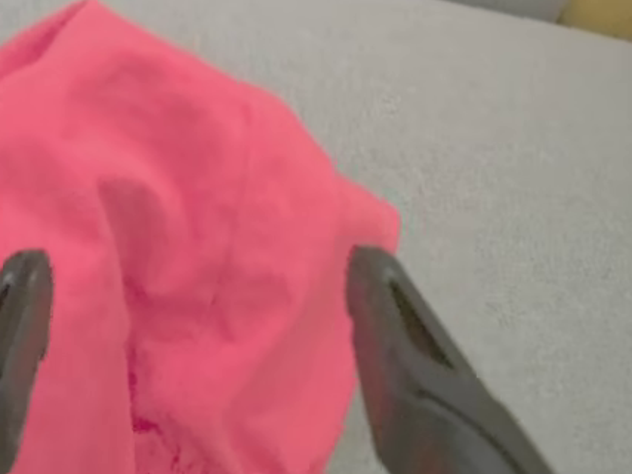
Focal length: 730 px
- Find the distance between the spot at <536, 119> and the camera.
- It's roughly 23.9 in from the lens.
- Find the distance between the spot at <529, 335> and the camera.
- It's roughly 20.1 in from the lens.
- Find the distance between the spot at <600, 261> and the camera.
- It's roughly 22.6 in from the lens.
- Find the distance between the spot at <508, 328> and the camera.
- It's roughly 19.8 in from the lens.
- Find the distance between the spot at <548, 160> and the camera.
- It's roughly 23.3 in from the lens.
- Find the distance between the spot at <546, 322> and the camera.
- It's roughly 20.7 in from the lens.
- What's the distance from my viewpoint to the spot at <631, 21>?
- 31.4 in or so.
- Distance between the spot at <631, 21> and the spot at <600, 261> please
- About 13.6 in apart.
